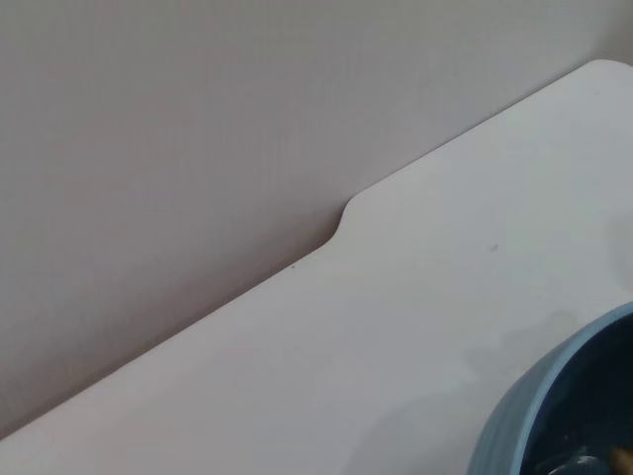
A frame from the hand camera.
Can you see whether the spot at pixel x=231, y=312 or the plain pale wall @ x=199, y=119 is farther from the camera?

the spot at pixel x=231, y=312

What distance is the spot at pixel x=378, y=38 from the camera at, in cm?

approximately 36.3 centimetres

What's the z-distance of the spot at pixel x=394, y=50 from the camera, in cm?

approximately 38.1 centimetres

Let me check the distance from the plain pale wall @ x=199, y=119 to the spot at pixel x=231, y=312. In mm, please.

approximately 120 millimetres

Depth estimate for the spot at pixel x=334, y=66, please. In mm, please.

approximately 349 millimetres

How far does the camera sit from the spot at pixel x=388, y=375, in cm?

approximately 33.4 centimetres

